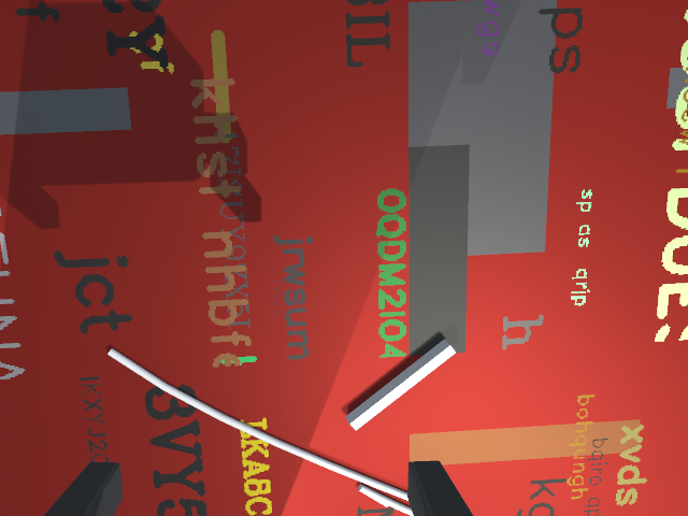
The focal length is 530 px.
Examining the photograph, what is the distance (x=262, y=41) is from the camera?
22.1cm

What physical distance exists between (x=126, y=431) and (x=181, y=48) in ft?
0.58

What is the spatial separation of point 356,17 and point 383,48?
0.056 ft

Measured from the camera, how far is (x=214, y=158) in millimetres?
227

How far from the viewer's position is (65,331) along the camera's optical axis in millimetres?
233

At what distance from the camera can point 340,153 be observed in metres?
0.23

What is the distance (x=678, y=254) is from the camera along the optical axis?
26.4 centimetres

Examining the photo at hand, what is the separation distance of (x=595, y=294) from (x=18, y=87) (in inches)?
10.88

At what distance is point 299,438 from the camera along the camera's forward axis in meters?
0.26

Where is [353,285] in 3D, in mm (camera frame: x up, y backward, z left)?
(-13, -246, -4)

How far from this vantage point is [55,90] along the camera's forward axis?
21.4 centimetres

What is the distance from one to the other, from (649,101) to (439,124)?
0.10 m

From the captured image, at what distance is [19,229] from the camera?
0.22 metres

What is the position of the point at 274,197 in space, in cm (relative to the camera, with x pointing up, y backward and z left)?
(2.7, -23.4, 3.1)

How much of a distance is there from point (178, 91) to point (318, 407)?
160mm

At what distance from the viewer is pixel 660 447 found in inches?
11.16

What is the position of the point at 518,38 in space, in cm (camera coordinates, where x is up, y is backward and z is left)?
(9.5, -23.5, -7.5)
